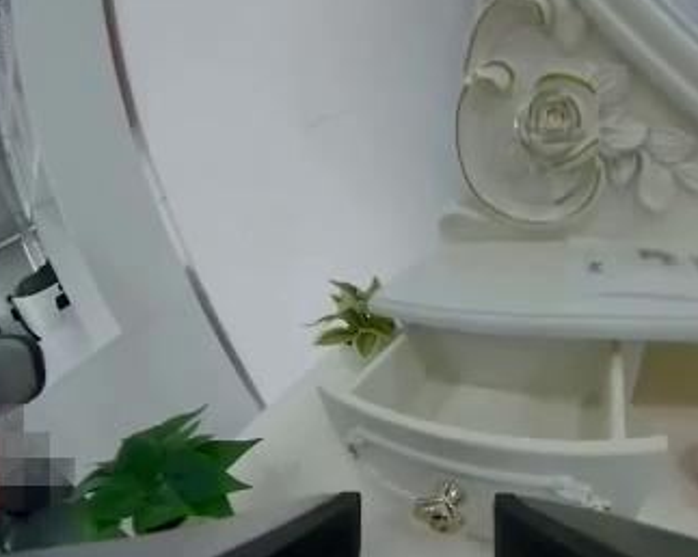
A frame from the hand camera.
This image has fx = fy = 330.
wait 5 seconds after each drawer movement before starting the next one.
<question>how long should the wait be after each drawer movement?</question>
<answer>the wait should be 5 seconds.</answer>
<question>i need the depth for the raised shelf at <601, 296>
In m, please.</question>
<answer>0.141 meters</answer>
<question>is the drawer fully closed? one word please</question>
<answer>no</answer>
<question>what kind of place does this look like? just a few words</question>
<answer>an indoor room with white furniture</answer>
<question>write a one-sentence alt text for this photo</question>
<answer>an ornate white piece of furniture with an open drawer, seen past a gripper, with green leafy plants nearby.</answer>
